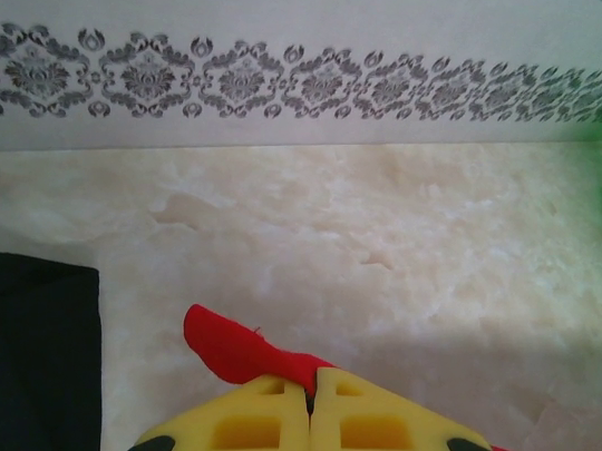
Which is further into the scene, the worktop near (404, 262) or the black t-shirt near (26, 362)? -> the worktop
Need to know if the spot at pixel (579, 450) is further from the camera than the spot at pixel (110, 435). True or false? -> true
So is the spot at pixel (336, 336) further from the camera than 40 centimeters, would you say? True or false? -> false
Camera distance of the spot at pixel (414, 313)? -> 34.1 centimeters
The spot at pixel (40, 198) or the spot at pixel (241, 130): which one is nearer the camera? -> the spot at pixel (40, 198)
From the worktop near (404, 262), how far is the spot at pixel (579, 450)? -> 19.9 centimeters
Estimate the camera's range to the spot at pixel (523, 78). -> 37.5 centimeters
